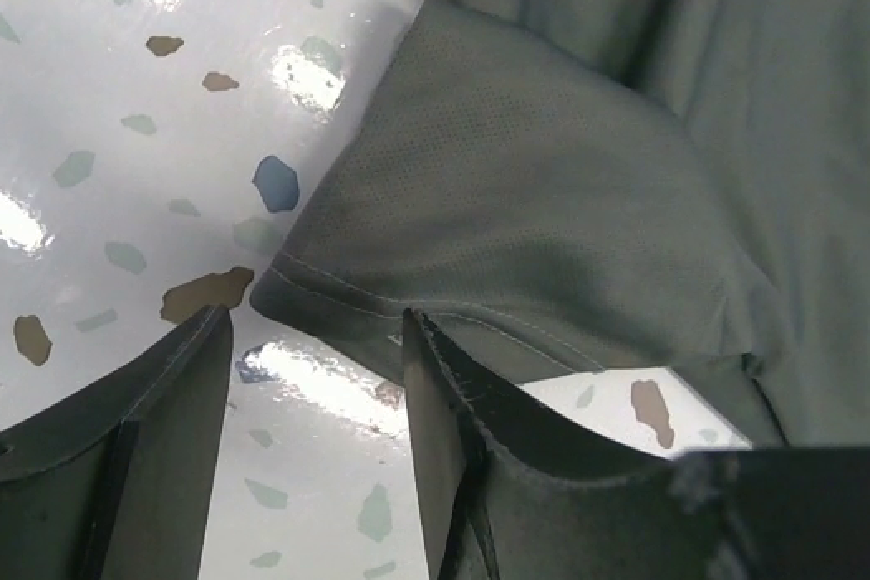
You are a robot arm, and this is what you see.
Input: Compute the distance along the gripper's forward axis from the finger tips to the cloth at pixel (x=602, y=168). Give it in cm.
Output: roughly 4.4 centimetres
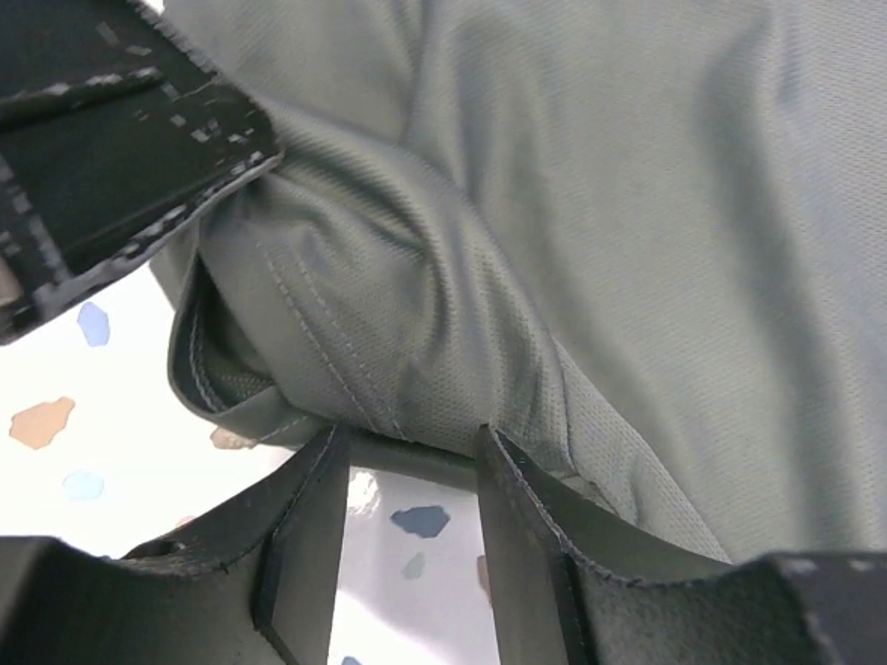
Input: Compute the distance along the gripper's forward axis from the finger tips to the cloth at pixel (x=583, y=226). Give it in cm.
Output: roughly 5.2 centimetres
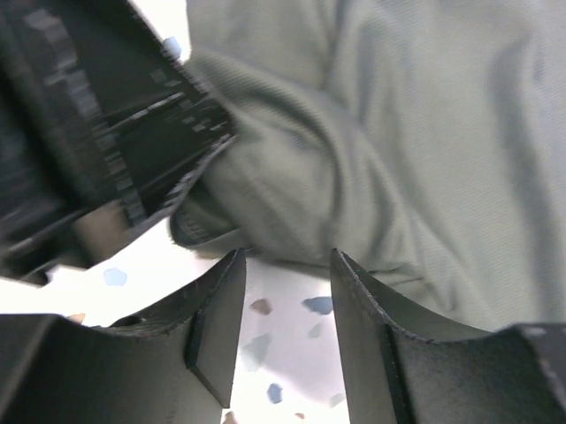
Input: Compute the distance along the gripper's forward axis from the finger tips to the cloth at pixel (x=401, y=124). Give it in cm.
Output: roughly 6.2 centimetres
